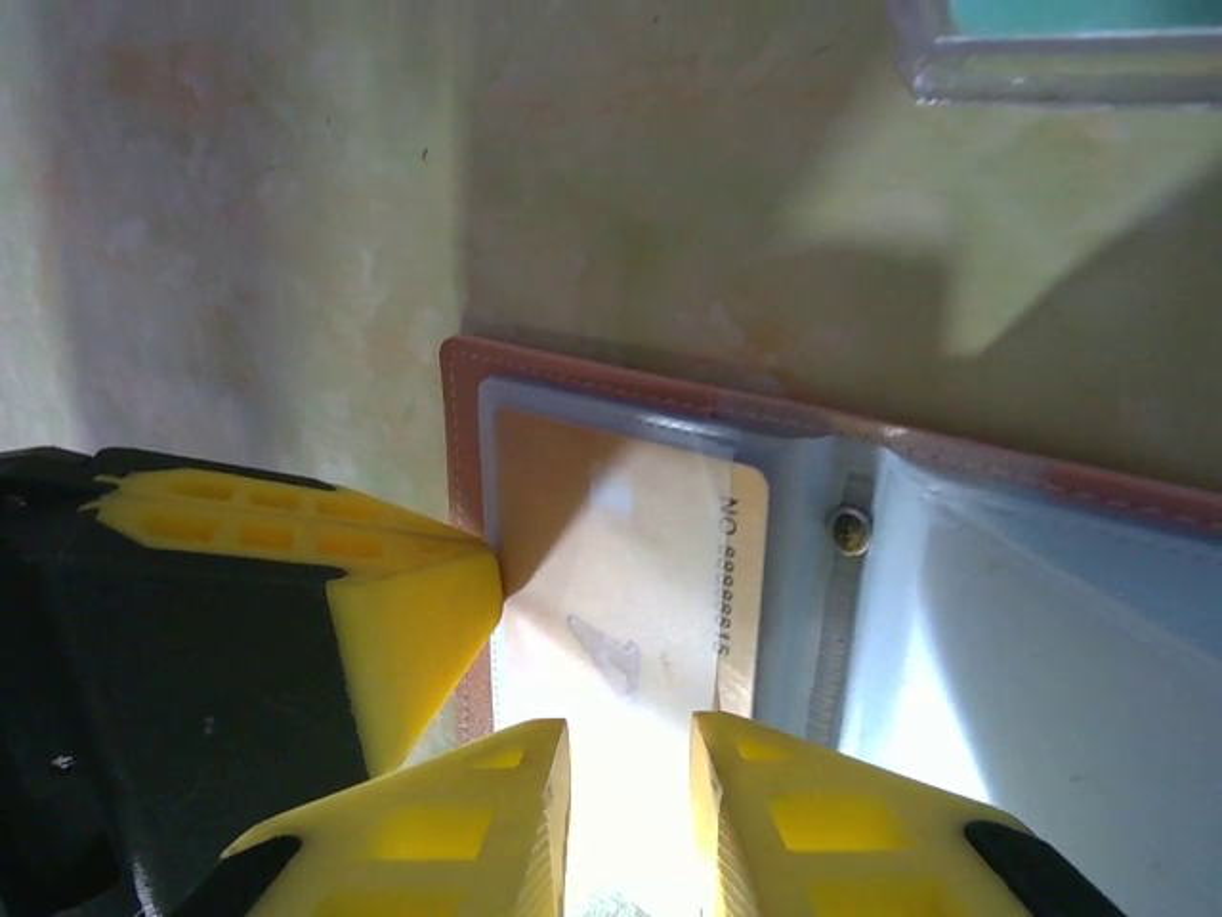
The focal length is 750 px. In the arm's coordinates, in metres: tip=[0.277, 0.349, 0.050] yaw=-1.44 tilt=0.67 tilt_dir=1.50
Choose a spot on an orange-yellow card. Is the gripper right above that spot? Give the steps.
Orange-yellow card: at (631, 545)
Where the gripper would land: (728, 662)
Gap right in the image: about -0.017 m
Gap up in the image: about 0.014 m
Image right, in the arm's axes = (cos(yaw), sin(yaw)) = (cos(-1.44), sin(-1.44)) = (0.130, -0.991)
Image up, in the arm's axes = (-sin(yaw), cos(yaw)) = (0.991, 0.130)
Move = gap right * image right + gap up * image up = -0.017 * (0.130, -0.991) + 0.014 * (0.991, 0.130) = (0.012, 0.019) m
Target = tip + move = (0.277, 0.349) + (0.012, 0.019) = (0.289, 0.368) m
Length of the move = sqrt(0.012^2 + 0.019^2) = 0.022 m
Lined up (within 0.02 m)? 0.022 >= 0.02, so no
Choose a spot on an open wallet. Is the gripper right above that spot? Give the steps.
Open wallet: at (464, 459)
Where the gripper would land: (728, 662)
Gap right in the image: about -0.062 m
Gap up in the image: about 0.020 m
Image right, in the arm's axes = (cos(yaw), sin(yaw)) = (cos(-1.44), sin(-1.44)) = (0.130, -0.991)
Image up, in the arm's axes = (-sin(yaw), cos(yaw)) = (0.991, 0.130)
Move = gap right * image right + gap up * image up = -0.062 * (0.130, -0.991) + 0.020 * (0.991, 0.130) = (0.012, 0.064) m
Target = tip + move = (0.277, 0.349) + (0.012, 0.064) = (0.289, 0.413) m
Length of the move = sqrt(0.012^2 + 0.064^2) = 0.065 m
Lined up (within 0.02 m)? 0.065 >= 0.02, so no
